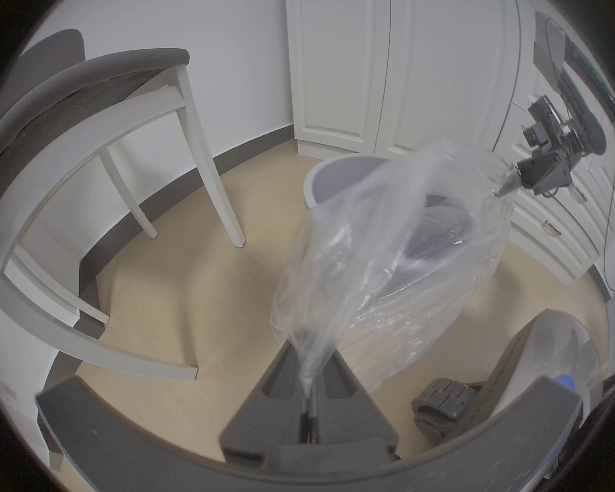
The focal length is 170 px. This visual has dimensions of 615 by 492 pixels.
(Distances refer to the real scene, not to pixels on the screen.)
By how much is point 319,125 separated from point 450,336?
2.792ft

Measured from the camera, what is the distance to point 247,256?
432 mm

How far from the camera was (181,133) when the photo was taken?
48.6 cm

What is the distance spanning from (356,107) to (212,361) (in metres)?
0.860

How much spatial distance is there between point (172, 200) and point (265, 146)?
0.573 m

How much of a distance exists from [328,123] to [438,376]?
0.881 metres

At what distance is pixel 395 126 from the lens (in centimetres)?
47.9

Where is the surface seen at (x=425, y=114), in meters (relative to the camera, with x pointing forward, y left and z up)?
(0.390, -0.382, 0.424)

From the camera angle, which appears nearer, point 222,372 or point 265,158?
point 222,372

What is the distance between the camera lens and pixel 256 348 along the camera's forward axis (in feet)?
0.961

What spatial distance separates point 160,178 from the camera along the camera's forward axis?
0.506 meters

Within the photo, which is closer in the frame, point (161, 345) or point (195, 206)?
point (161, 345)

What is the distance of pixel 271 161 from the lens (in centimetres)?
79.1

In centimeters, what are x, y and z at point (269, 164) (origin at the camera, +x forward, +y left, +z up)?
(77.4, 18.5, 39.9)

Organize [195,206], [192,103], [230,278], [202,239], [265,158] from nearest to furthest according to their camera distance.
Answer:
[192,103]
[230,278]
[202,239]
[195,206]
[265,158]

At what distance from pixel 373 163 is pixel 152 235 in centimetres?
70.3

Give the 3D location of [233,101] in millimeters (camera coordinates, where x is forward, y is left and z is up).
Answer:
(577, 332, 646)

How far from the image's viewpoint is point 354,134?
590 millimetres

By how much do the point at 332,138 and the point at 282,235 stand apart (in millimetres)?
500

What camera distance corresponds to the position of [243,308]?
34.3 centimetres

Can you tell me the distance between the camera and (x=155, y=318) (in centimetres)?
31.5

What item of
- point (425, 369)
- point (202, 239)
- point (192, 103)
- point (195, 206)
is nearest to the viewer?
point (192, 103)

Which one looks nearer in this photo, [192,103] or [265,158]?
[192,103]
